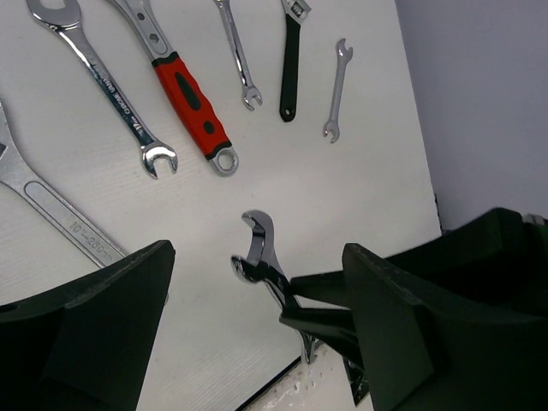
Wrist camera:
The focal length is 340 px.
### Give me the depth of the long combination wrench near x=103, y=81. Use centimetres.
Its depth is about 29.3 cm.

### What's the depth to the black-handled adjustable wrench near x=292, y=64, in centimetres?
Estimated at 42.2 cm.

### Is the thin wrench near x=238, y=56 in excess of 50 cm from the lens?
no

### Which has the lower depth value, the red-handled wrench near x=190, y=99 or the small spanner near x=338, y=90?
That would be the red-handled wrench.

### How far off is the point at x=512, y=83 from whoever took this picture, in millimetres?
About 532 mm from the camera.

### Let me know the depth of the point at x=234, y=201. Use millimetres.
Close to 376 mm.

